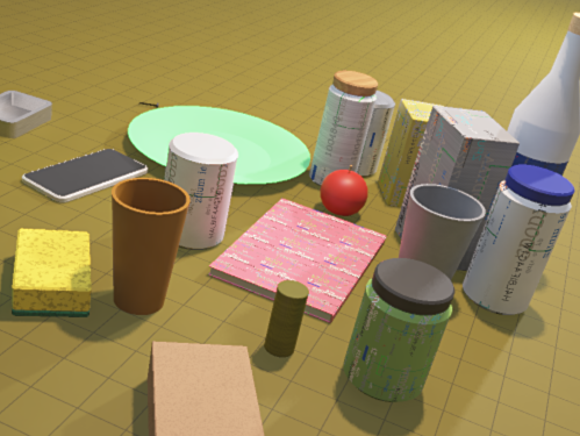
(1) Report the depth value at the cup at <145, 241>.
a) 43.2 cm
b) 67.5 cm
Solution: b) 67.5 cm
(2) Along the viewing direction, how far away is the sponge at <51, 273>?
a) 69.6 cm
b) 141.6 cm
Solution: a) 69.6 cm
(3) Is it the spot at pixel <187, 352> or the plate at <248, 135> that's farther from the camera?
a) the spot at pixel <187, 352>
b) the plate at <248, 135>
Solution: b) the plate at <248, 135>
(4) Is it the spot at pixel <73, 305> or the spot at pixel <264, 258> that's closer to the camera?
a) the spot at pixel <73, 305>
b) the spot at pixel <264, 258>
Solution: a) the spot at pixel <73, 305>
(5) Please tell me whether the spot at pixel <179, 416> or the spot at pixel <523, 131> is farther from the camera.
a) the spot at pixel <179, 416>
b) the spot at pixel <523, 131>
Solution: b) the spot at pixel <523, 131>
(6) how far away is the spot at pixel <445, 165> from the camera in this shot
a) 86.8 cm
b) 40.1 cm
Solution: a) 86.8 cm
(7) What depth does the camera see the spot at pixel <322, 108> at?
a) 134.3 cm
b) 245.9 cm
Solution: a) 134.3 cm
